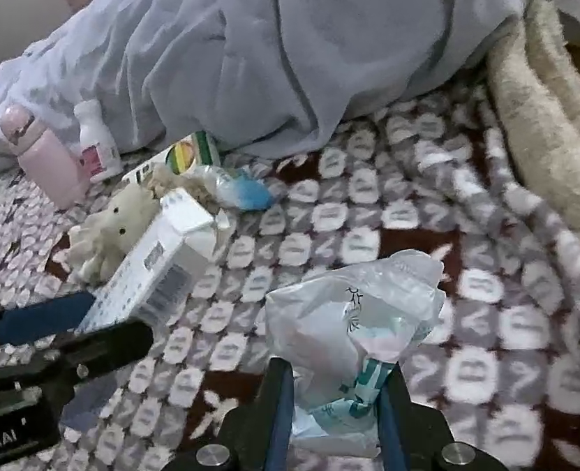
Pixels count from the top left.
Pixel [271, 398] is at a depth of 10 cm.
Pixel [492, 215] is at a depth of 22 cm.
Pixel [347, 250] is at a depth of 27 cm.
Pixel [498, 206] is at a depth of 22 cm.
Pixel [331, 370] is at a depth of 11 cm.
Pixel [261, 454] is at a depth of 8 cm.
